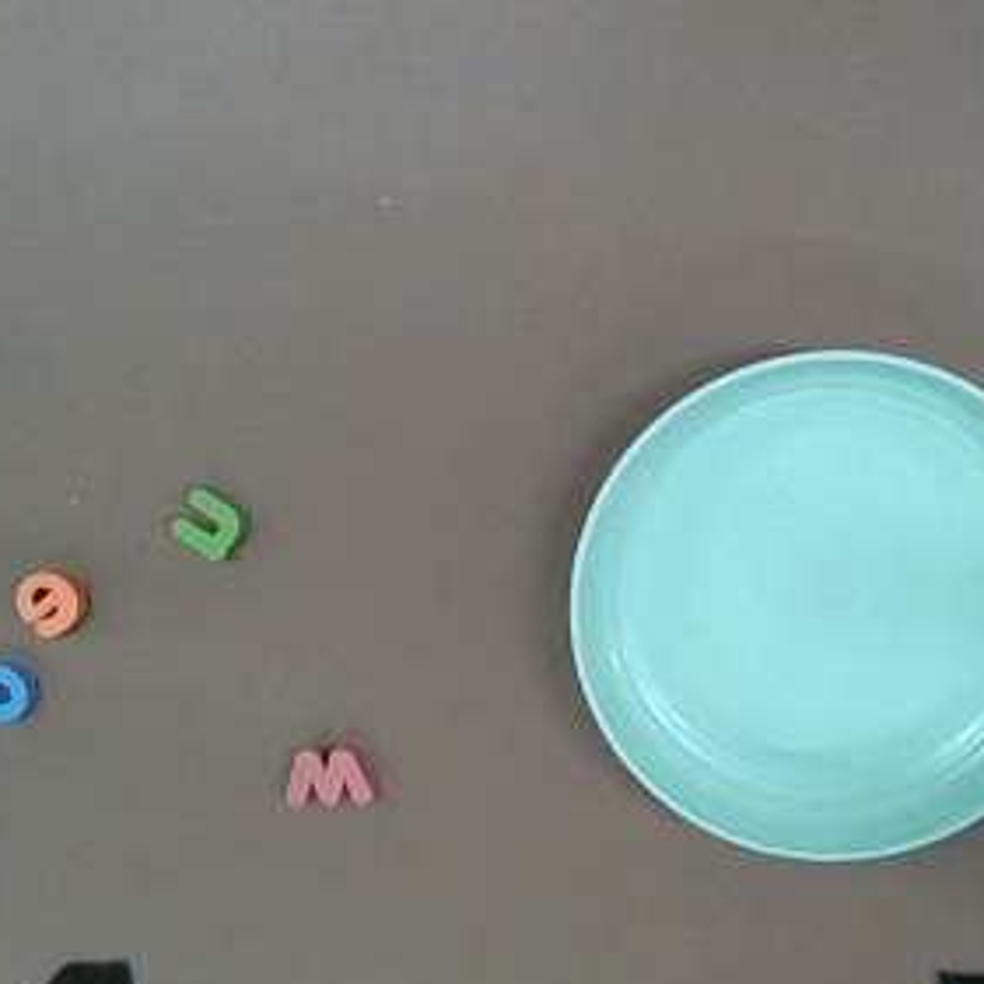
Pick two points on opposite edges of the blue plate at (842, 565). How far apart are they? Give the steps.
Actual size ≈ 19.9 cm
Edge pixels: (836, 351), (836, 859)
Size in the image = 859 - 351 = 508 px
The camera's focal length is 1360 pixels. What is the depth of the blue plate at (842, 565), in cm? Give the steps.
Distance from the camera = focal length * actual size / size in the image = 1360 * 19.9 / 508 = 53.3 cm
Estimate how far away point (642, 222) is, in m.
0.505
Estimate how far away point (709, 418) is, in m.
0.504
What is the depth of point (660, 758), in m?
0.533
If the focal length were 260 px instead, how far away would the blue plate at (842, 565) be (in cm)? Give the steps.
Distance from the camera = focal length * actual size / size in the image = 260 * 19.9 / 508 = 10.2 cm
